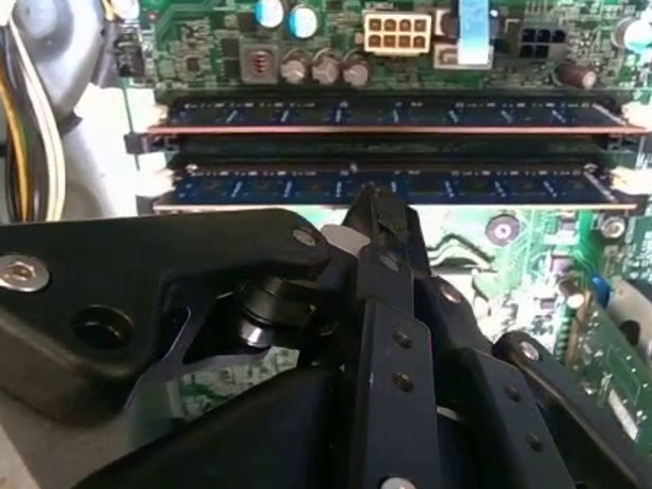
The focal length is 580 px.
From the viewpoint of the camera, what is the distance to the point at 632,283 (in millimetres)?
177

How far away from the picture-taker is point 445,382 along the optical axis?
3.91 inches

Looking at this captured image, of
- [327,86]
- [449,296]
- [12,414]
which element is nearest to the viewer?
[12,414]

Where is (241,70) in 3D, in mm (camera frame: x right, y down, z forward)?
(-25, -52, 171)

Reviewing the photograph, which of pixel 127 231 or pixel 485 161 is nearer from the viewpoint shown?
pixel 127 231

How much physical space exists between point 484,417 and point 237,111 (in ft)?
0.38

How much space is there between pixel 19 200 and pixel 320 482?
16.8cm

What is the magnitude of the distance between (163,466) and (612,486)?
0.232 ft

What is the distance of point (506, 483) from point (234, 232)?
0.191 ft

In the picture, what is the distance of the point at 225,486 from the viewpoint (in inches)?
2.47

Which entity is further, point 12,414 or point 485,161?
point 485,161

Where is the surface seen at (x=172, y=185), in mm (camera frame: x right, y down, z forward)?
(-46, -18, 176)

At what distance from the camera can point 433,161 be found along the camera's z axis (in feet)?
0.59

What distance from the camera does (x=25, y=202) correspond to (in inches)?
7.71

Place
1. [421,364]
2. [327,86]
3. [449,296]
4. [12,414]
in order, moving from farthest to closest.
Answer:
[327,86]
[449,296]
[421,364]
[12,414]

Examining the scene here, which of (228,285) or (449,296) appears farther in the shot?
(449,296)

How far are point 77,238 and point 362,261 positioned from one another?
54 millimetres

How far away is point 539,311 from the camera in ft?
0.70

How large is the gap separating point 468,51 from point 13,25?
0.446 feet

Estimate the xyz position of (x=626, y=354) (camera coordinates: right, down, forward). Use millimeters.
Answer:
(93, 34, 170)

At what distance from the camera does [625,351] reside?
0.17 m

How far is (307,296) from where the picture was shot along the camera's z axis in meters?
0.11

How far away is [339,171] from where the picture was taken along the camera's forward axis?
0.18m
